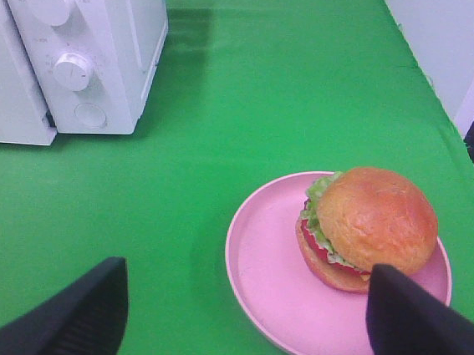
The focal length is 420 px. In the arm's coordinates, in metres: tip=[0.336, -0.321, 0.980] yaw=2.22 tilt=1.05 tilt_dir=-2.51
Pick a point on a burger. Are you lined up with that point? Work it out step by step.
Burger: pixel (369, 227)
Spot straight below the gripper: below the image
Offset right in the image ~ 0.101 m
Offset up in the image ~ 0.125 m
Image right, in the arm's axes = (cos(yaw), sin(yaw)) = (cos(2.22), sin(2.22)) = (-0.605, 0.797)
Image up, in the arm's axes = (-sin(yaw), cos(yaw)) = (-0.797, -0.605)
Move = offset right * image right + offset up * image up = 0.101 * (-0.605, 0.797) + 0.125 * (-0.797, -0.605) = (-0.161, 0.005) m
New position = tip + move = (0.336, -0.321) + (-0.161, 0.005) = (0.175, -0.316) m
Distance to move = sqrt((-0.161)**2 + 0.005**2) = 0.161 m
Lined up (within 0.02 m)? 0.161 >= 0.02, so no
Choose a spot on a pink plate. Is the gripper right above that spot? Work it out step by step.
Pink plate: pixel (269, 284)
Spot straight below the gripper: below the image
Offset right in the image ~ 0.028 m
Offset up in the image ~ 0.115 m
Image right, in the arm's axes = (cos(yaw), sin(yaw)) = (cos(2.22), sin(2.22)) = (-0.605, 0.797)
Image up, in the arm's axes = (-sin(yaw), cos(yaw)) = (-0.797, -0.605)
Move = offset right * image right + offset up * image up = 0.028 * (-0.605, 0.797) + 0.115 * (-0.797, -0.605) = (-0.109, -0.047) m
New position = tip + move = (0.336, -0.321) + (-0.109, -0.047) = (0.227, -0.368) m
Distance to move = sqrt((-0.109)**2 + (-0.047)**2) = 0.119 m
Lined up (within 0.02 m)? 0.119 >= 0.02, so no
